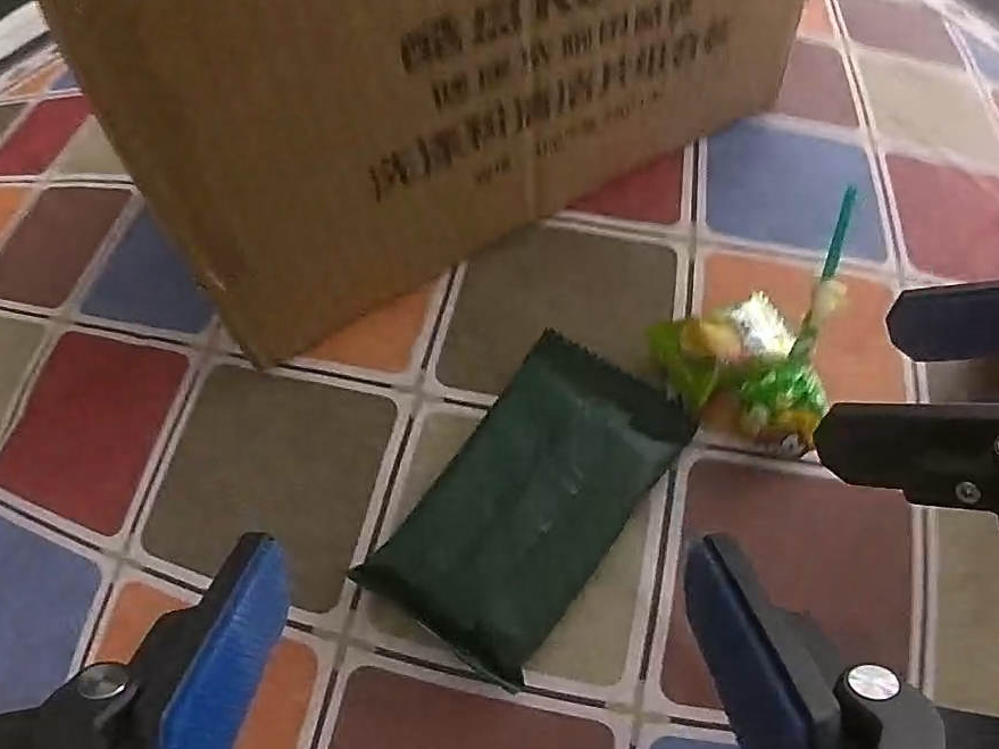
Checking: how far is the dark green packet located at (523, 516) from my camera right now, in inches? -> 6.7 in.
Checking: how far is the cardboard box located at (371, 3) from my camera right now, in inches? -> 5.3 in.
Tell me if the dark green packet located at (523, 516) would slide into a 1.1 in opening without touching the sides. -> No.
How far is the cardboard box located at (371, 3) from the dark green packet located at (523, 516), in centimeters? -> 12.5 cm.
